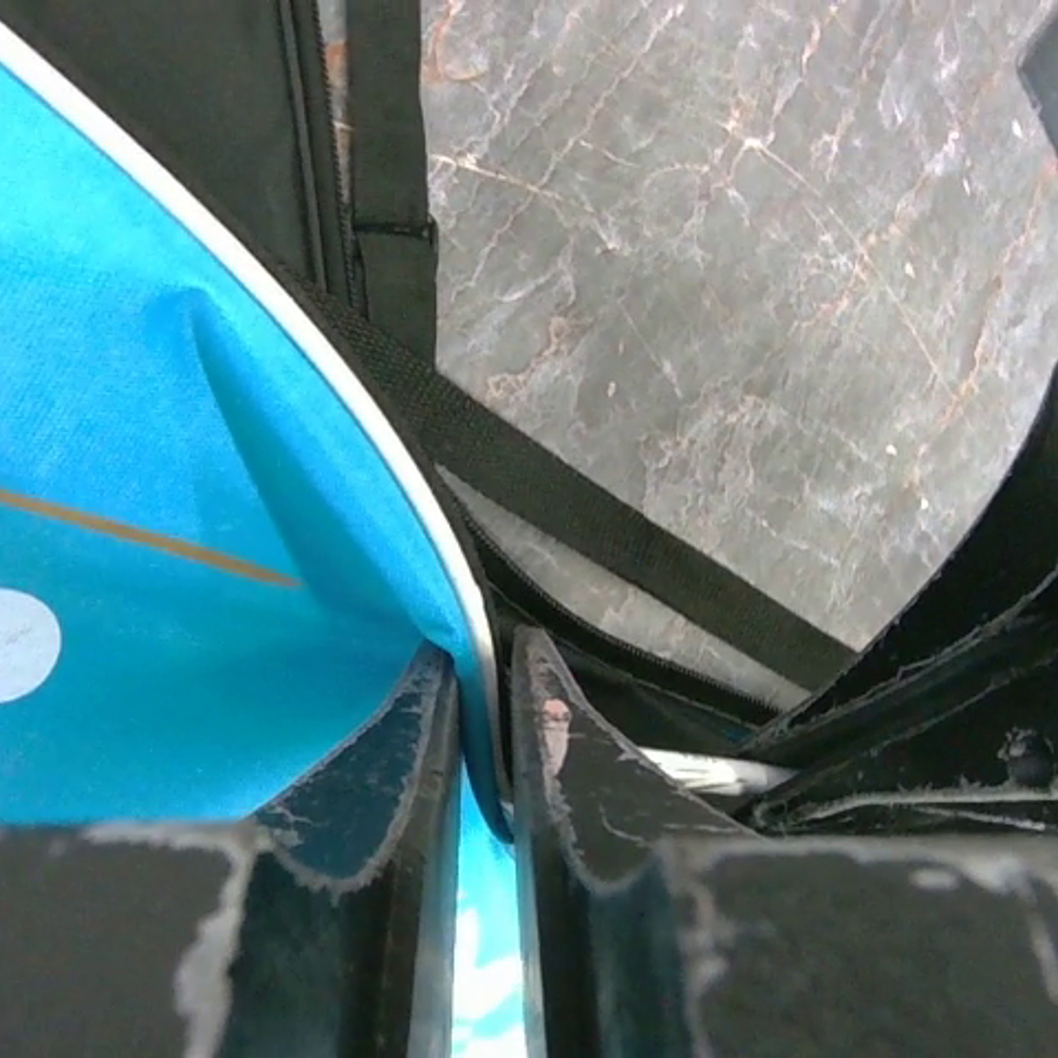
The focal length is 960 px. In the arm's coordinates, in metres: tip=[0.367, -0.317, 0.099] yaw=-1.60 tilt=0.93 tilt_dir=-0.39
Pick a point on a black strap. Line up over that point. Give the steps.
Black strap: pixel (474, 441)
Where the gripper would land: (337, 600)
Offset right in the image ≈ 0.037 m
Offset up in the image ≈ 0.038 m
Image right, in the arm's axes = (cos(yaw), sin(yaw)) = (cos(-1.60), sin(-1.60)) = (-0.029, -1.000)
Image up, in the arm's axes = (-sin(yaw), cos(yaw)) = (1.000, -0.029)
Move = offset right × image right + offset up × image up = 0.037 × (-0.029, -1.000) + 0.038 × (1.000, -0.029) = (0.037, -0.038) m
New position = tip + move = (0.367, -0.317) + (0.037, -0.038) = (0.404, -0.355) m
Length of the move = √(0.037² + (-0.038)²) = 0.053 m
Lined up to begin with (within 0.02 m)? 0.053 ≥ 0.02, so no
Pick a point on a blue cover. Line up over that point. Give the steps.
Blue cover: pixel (1, 549)
Where the gripper would land: (337, 600)
Offset right in the image ≈ -0.069 m
Offset up in the image ≈ 0.015 m
Image right, in the arm's axes = (cos(yaw), sin(yaw)) = (cos(-1.60), sin(-1.60)) = (-0.029, -1.000)
Image up, in the arm's axes = (-sin(yaw), cos(yaw)) = (1.000, -0.029)
Move = offset right × image right + offset up × image up = -0.069 × (-0.029, -1.000) + 0.015 × (1.000, -0.029) = (0.017, 0.069) m
New position = tip + move = (0.367, -0.317) + (0.017, 0.069) = (0.384, -0.248) m
Length of the move = √(0.017² + 0.069²) = 0.071 m
Lined up to begin with (within 0.02 m)? 0.071 ≥ 0.02, so no
